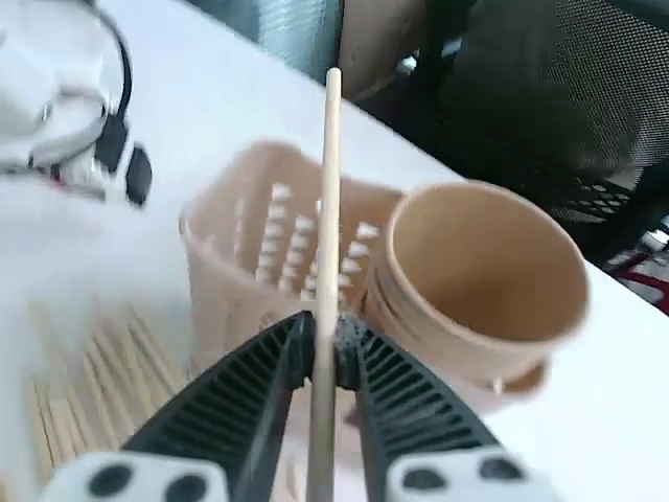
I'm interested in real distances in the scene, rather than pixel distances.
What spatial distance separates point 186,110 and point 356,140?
18.3cm

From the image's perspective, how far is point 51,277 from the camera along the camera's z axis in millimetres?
352

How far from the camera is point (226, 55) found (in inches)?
22.30

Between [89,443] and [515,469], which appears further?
[89,443]

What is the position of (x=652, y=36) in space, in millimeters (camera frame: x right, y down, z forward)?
(359, -230, 522)

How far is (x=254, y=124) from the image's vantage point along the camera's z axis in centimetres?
50.4

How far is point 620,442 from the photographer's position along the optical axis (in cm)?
36.8

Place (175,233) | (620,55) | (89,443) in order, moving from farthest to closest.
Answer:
(620,55) → (175,233) → (89,443)

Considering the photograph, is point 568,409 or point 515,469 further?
point 568,409

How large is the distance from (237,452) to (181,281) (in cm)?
30.8

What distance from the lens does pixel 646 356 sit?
1.383ft

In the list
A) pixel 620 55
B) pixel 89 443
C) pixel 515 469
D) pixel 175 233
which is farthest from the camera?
pixel 620 55

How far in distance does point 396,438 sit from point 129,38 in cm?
58.8

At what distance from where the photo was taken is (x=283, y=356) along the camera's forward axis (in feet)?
0.361

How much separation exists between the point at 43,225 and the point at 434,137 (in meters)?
0.588

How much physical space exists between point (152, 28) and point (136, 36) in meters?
0.025

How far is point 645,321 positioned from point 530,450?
0.195 meters

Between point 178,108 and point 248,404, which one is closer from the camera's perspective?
point 248,404

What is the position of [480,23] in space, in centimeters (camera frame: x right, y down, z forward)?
(20.3, -29.5, 63.8)

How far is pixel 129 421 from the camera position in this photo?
0.983 ft

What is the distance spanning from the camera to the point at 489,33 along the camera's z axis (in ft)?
2.089

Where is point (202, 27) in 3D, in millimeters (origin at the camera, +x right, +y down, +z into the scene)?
(-156, -268, 590)

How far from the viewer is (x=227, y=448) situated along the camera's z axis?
8.3 centimetres
